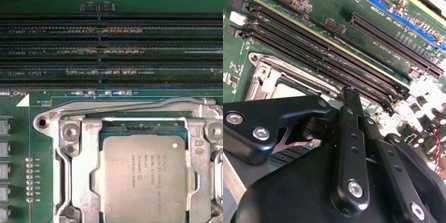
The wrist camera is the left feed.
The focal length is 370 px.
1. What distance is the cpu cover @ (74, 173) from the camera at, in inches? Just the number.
6.8
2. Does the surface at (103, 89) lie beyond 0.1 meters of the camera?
yes
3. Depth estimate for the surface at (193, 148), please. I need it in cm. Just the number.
18.2
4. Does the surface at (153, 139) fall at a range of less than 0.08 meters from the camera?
no
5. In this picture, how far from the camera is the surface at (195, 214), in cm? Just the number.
18.1
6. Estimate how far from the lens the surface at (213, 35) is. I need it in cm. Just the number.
19.2
